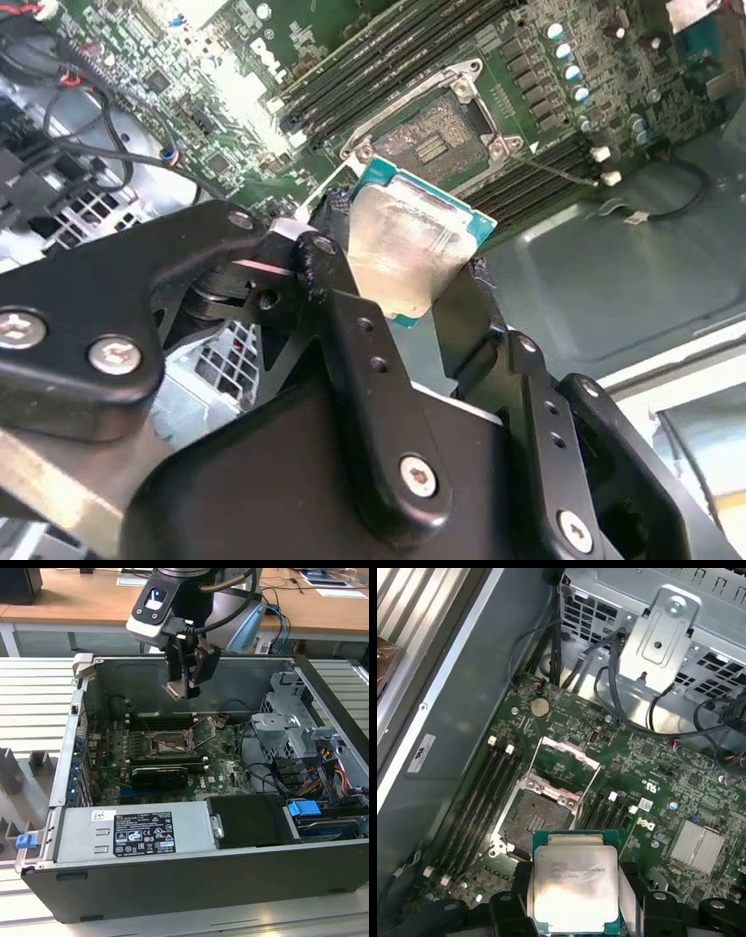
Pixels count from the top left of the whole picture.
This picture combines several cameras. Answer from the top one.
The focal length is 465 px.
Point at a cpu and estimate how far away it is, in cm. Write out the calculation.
Location: (411, 246)
Edges: (349, 215), (453, 275)
Span in pixels = √((453 - 349)² + (275 - 215)²) = 120 px
True span ≈ 4.0 cm
Distance = focal length × true span / span in pixels = 465 × 4.0 / 120 = 15.5 cm
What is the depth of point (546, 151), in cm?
30.0
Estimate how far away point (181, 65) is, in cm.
27.3
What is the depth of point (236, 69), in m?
0.274
